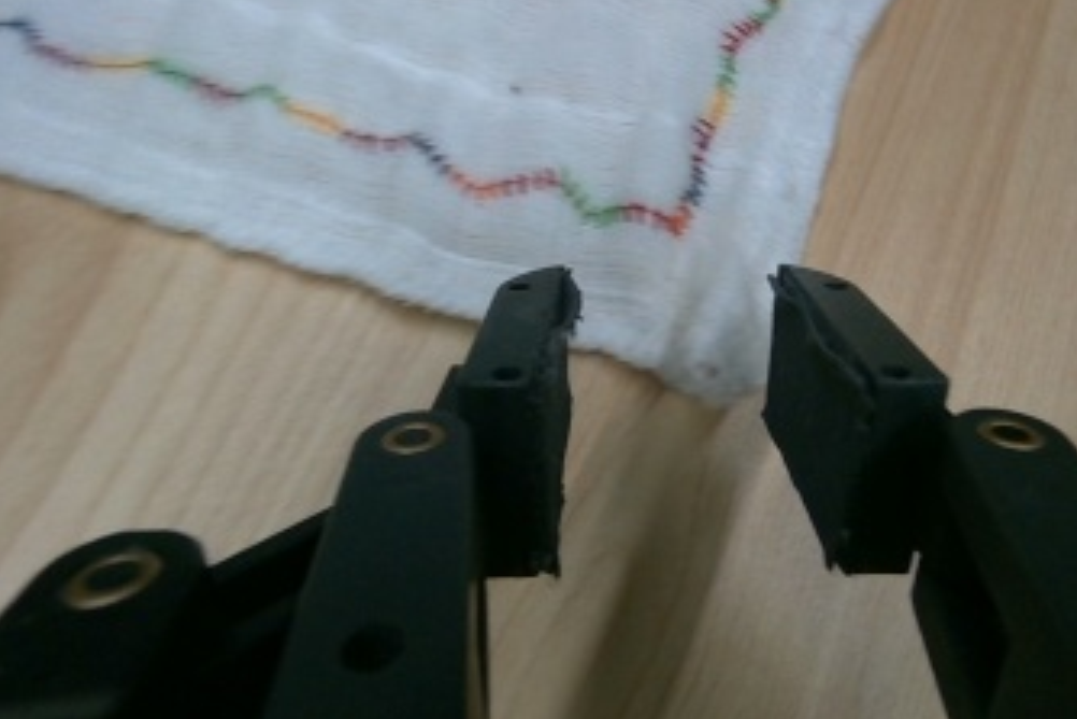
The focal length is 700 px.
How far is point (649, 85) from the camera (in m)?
0.156
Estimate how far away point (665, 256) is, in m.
0.139
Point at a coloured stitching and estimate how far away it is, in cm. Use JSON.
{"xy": [546, 178], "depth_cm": 14.4}
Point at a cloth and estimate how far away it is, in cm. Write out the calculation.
Position in the image: (427, 127)
Edge pixels: (27, 178), (820, 178)
Span in the image = 820 - 27 = 793 px
Actual span: about 15.9 cm
Depth = focal length * actual span / span in the image = 700 * 15.9 / 793 = 14.0 cm
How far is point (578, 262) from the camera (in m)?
0.137
